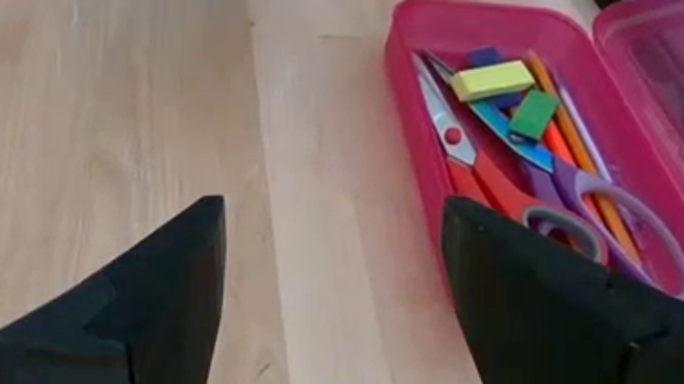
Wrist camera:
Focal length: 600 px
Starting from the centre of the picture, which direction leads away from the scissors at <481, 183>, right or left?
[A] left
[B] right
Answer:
A
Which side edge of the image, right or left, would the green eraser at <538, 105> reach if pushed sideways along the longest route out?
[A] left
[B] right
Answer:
A
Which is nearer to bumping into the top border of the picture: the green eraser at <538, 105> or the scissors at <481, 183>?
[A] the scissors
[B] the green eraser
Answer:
B
